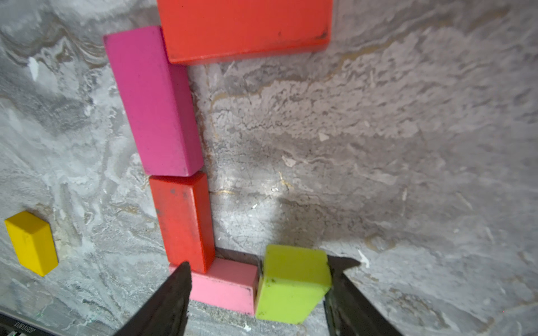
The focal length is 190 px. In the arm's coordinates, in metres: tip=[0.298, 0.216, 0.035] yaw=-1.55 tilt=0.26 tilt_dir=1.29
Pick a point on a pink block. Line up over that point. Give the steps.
Pink block: pixel (152, 82)
Going straight down, the gripper lands at: (268, 239)
Gap right in the picture: about -0.048 m
Gap up in the picture: about 0.083 m
Picture right, in the arm's axes = (cos(yaw), sin(yaw)) = (cos(-1.55), sin(-1.55)) = (0.021, -1.000)
Picture up, in the arm's axes = (-sin(yaw), cos(yaw)) = (1.000, 0.021)
Move = gap right * picture right + gap up * picture up = -0.048 * (0.021, -1.000) + 0.083 * (1.000, 0.021) = (0.082, 0.050) m
Goal = tip + move = (0.298, 0.216) + (0.082, 0.050) = (0.380, 0.266) m
Distance to move = sqrt(0.082^2 + 0.050^2) = 0.096 m
Lined up before moving (within 0.02 m)? 0.096 >= 0.02, so no
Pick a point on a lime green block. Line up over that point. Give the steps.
Lime green block: pixel (296, 282)
Going straight down, the gripper lands at: (268, 239)
Gap right in the picture: about 0.017 m
Gap up in the picture: about 0.008 m (as if seen from straight overhead; perspective puts the point's pixel below the landing spot)
Picture right, in the arm's axes = (cos(yaw), sin(yaw)) = (cos(-1.55), sin(-1.55)) = (0.021, -1.000)
Picture up, in the arm's axes = (-sin(yaw), cos(yaw)) = (1.000, 0.021)
Move = gap right * picture right + gap up * picture up = 0.017 * (0.021, -1.000) + 0.008 * (1.000, 0.021) = (0.008, -0.017) m
Goal = tip + move = (0.298, 0.216) + (0.008, -0.017) = (0.306, 0.199) m
Distance to move = sqrt(0.008^2 + (-0.017)^2) = 0.019 m
Lined up before moving (within 0.02 m)? 0.019 < 0.02, so yes
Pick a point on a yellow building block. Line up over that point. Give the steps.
Yellow building block: pixel (34, 226)
Going straight down, the gripper lands at: (268, 239)
Gap right in the picture: about -0.206 m
Gap up in the picture: about -0.026 m (as if seen from straight overhead; perspective puts the point's pixel above the landing spot)
Picture right, in the arm's axes = (cos(yaw), sin(yaw)) = (cos(-1.55), sin(-1.55)) = (0.021, -1.000)
Picture up, in the arm's axes = (-sin(yaw), cos(yaw)) = (1.000, 0.021)
Move = gap right * picture right + gap up * picture up = -0.206 * (0.021, -1.000) + (-0.026) * (1.000, 0.021) = (-0.030, 0.205) m
Goal = tip + move = (0.298, 0.216) + (-0.030, 0.205) = (0.268, 0.421) m
Distance to move = sqrt((-0.030)^2 + 0.205^2) = 0.207 m
Lined up before moving (within 0.02 m)? 0.207 >= 0.02, so no
